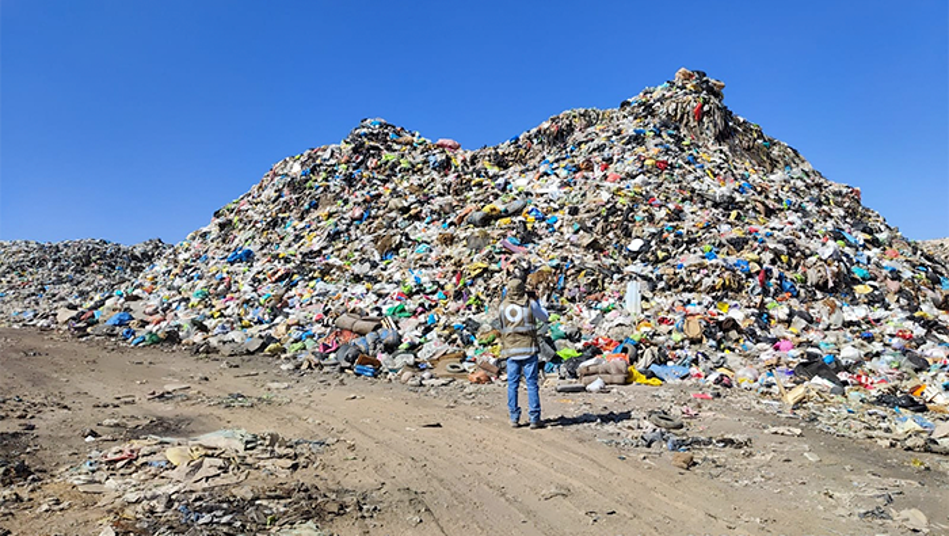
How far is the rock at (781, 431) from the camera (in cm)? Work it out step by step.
Edge pixels: (765, 429), (802, 433)
True size ~ 33.6 cm
Size in pixels = sqrt((802 - 765)**2 + (433 - 429)**2) = 37 px
Focal length ~ 530 px
Distance from the camera = focal length * true size / size in pixels = 530 * 33.6 / 37 = 481.3 cm
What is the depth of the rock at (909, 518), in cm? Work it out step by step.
Edge pixels: (895, 512), (929, 526)
True size ~ 21.5 cm
Size in pixels = sqrt((929 - 895)**2 + (526 - 512)**2) = 37 px
Distance from the camera = focal length * true size / size in pixels = 530 * 21.5 / 37 = 308.0 cm
